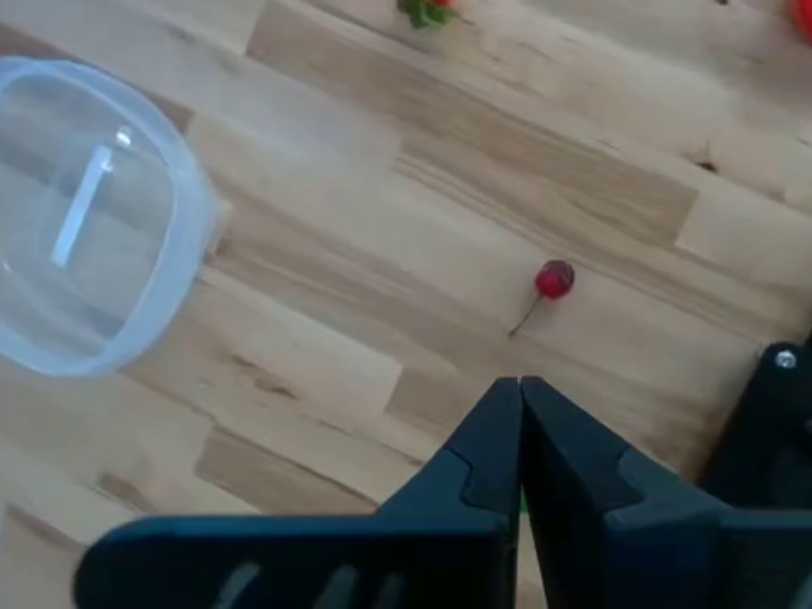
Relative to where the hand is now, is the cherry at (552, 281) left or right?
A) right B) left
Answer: A
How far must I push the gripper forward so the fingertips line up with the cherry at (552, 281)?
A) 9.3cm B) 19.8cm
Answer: B
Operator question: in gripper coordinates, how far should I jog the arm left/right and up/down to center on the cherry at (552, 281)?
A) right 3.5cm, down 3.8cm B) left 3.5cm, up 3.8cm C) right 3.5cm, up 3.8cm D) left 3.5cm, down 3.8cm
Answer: A
